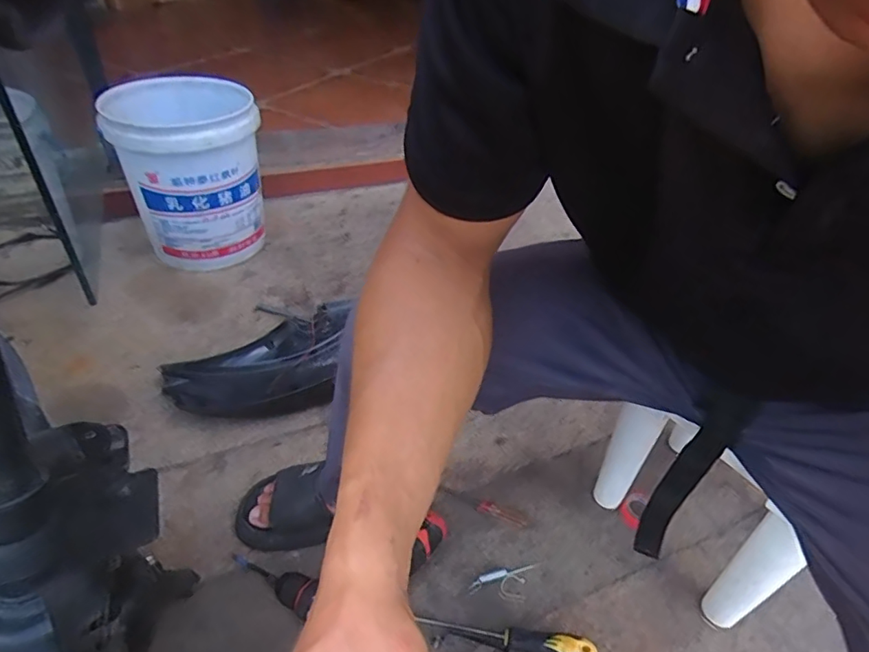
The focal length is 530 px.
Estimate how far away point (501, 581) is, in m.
0.703
